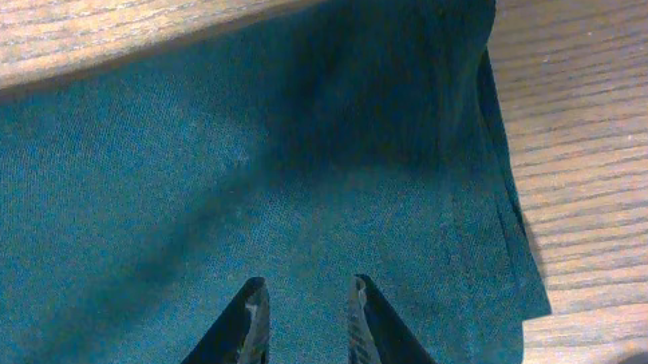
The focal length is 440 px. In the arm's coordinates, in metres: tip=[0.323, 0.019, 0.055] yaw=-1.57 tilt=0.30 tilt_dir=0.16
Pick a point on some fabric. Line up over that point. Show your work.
Fabric: pixel (283, 154)
Where the gripper would land: (316, 225)
Error right in the picture ≈ -0.013 m
Error up in the picture ≈ 0.026 m
Picture right, in the arm's axes = (cos(yaw), sin(yaw)) = (cos(-1.57), sin(-1.57)) = (0.001, -1.000)
Picture up, in the arm's axes = (-sin(yaw), cos(yaw)) = (1.000, 0.001)
Move = error right * picture right + error up * picture up = -0.013 * (0.001, -1.000) + 0.026 * (1.000, 0.001) = (0.026, 0.013) m
New position = tip + move = (0.323, 0.019) + (0.026, 0.013) = (0.349, 0.032) m
Length of the move = sqrt(0.026^2 + 0.013^2) = 0.029 m
Lined up already (within 0.02 m)? 0.029 >= 0.02, so no
